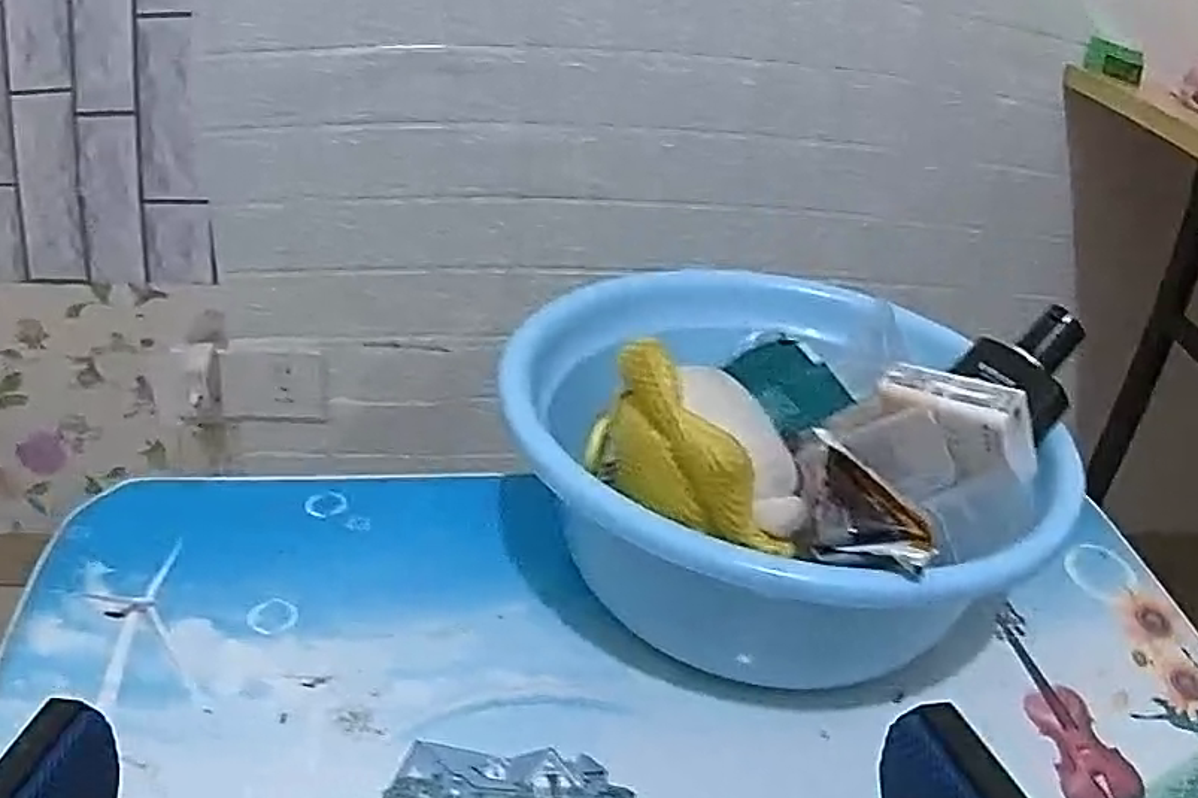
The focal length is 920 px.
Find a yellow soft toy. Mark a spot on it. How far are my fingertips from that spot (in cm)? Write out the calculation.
Where the fingertips would meet: at (493, 681), depth ≈ 13.1 cm
Yellow soft toy: at (684, 445), depth ≈ 28.9 cm
Forward = object depth − fingertip depth = 28.9 − 13.1 = 15.8 cm
Right of the fingertips ≈ 6.1 cm
Down from the fingertips ≈ -3.4 cm
Total distance = √(forward² + right² + down²) = √(15.8² + 6.1² + (-3.4)²) = 17.3 cm
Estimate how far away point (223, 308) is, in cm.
91.4
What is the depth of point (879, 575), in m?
0.266
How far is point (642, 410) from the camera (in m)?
0.305
